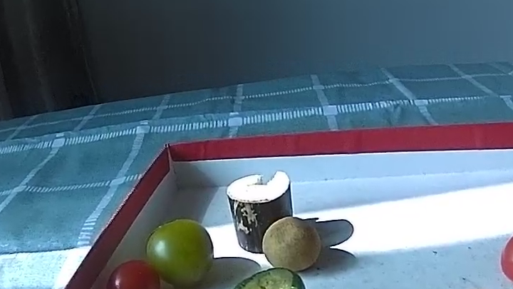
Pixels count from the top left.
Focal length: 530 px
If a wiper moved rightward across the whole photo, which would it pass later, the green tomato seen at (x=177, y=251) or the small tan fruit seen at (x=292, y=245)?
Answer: the small tan fruit
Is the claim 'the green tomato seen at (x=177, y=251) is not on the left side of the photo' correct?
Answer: no
